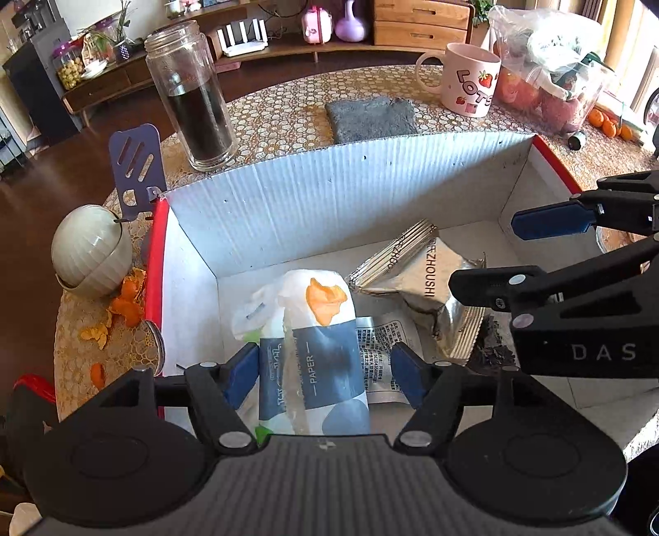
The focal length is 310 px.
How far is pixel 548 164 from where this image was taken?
0.567ft

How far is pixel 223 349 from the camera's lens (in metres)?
0.23

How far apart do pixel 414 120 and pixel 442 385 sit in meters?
0.36

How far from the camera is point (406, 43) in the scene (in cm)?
121.1

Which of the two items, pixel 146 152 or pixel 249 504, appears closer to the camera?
pixel 249 504

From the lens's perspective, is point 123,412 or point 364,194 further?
point 364,194

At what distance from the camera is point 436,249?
0.658ft

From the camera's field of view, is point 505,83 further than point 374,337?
Yes

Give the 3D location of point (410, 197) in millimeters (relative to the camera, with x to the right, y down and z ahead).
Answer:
(64, -58, 221)

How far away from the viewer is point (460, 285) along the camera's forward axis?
13.6 centimetres

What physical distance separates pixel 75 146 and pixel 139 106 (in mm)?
533

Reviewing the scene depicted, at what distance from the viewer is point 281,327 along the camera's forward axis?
6.32 inches

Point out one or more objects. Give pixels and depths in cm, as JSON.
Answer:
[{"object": "fruit bag", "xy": [544, 62], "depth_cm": 26.7}, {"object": "crumpled silver snack wrapper", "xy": [428, 280], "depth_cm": 19.6}, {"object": "purple stand", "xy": [138, 173], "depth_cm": 21.4}, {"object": "cream lidded bowl", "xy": [91, 252], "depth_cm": 21.1}, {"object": "grey cloth", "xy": [371, 118], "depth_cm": 34.8}, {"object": "blue-and-white tissue pack", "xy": [325, 330], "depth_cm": 16.6}]

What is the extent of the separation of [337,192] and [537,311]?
0.505 ft

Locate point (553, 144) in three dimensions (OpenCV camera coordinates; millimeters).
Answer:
(342, -196, 339)

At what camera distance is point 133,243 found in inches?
11.53

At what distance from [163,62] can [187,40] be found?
30 millimetres

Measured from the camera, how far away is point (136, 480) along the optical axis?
4.1cm
